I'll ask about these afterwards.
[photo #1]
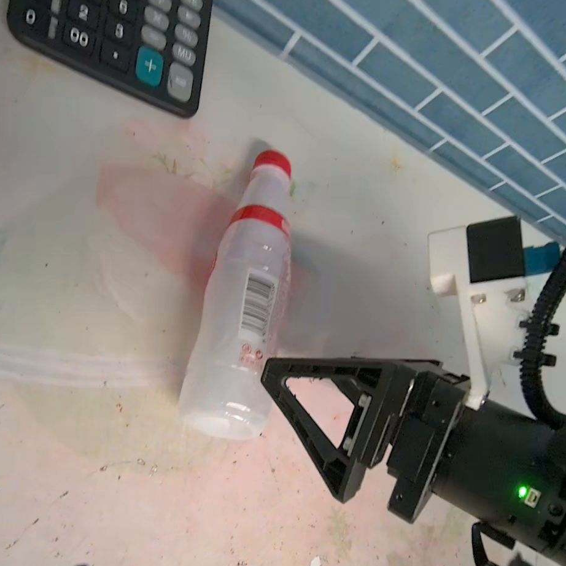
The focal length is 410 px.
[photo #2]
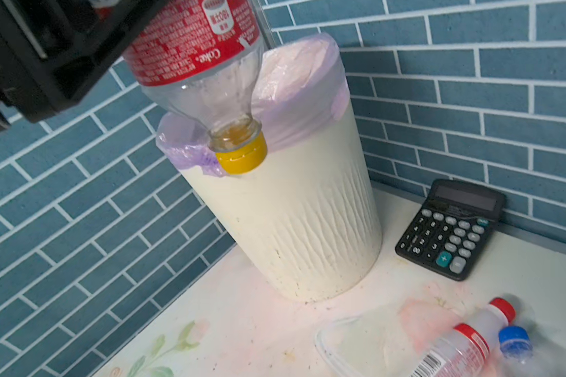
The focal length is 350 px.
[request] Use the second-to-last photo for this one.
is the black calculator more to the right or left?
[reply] Left.
